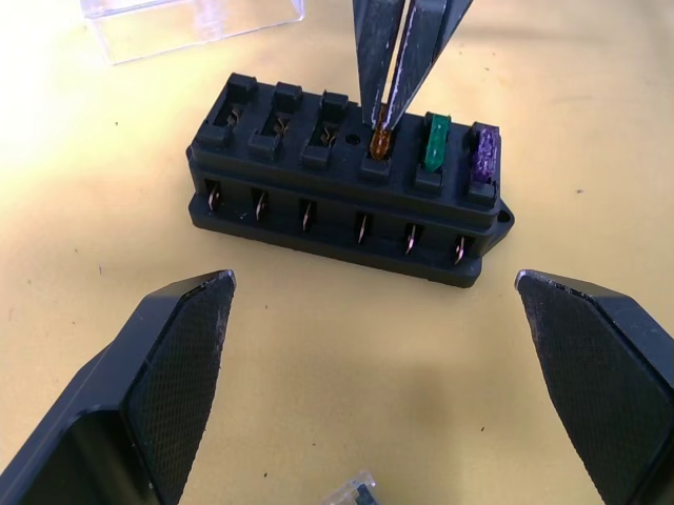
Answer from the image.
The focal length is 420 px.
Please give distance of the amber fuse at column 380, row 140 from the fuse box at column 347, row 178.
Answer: 0.5 inches
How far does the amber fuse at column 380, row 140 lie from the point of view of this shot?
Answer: 4.5 inches
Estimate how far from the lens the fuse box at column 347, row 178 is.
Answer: 4.5 inches
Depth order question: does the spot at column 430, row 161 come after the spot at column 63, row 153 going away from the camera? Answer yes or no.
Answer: no
